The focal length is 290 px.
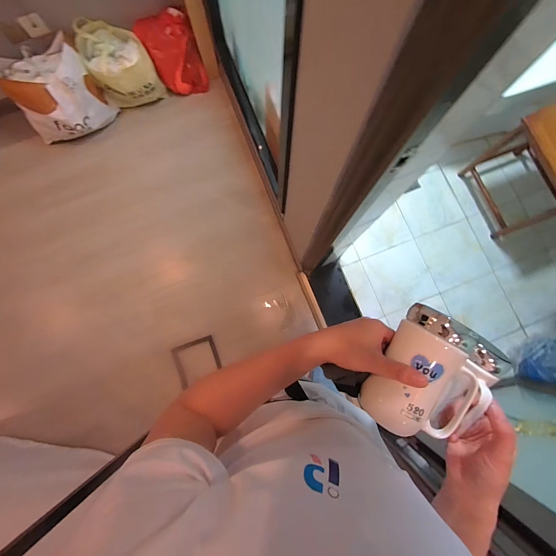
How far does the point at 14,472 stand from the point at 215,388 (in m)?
1.553

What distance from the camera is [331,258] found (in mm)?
1480

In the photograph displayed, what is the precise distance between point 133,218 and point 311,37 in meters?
1.541

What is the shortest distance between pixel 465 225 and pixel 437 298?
43.9 centimetres

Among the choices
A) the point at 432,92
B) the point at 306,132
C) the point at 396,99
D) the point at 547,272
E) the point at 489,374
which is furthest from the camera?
the point at 547,272

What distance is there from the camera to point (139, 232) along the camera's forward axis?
197.9 cm

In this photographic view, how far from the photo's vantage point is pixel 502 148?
1.304m

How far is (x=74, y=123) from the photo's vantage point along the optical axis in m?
1.386

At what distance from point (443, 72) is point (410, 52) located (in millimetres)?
42

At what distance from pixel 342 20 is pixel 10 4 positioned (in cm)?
131.0

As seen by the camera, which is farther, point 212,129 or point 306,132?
point 212,129

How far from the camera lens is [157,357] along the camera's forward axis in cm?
197.0

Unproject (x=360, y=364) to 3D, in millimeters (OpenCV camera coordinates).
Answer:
(92, 98, 326)

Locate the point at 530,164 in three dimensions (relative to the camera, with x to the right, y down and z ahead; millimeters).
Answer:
(1339, -600, 1540)

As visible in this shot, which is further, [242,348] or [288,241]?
[288,241]

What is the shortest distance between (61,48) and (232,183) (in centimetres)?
96.7

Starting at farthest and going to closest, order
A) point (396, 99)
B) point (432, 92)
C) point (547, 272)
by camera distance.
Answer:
point (547, 272), point (396, 99), point (432, 92)

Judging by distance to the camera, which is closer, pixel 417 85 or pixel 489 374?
pixel 417 85

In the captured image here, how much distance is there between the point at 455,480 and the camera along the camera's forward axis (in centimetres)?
33.6

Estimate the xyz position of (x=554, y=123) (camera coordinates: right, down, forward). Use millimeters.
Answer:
(1180, -659, 1239)

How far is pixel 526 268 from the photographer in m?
1.524

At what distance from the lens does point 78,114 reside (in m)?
1.364

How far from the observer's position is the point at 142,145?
1715 mm
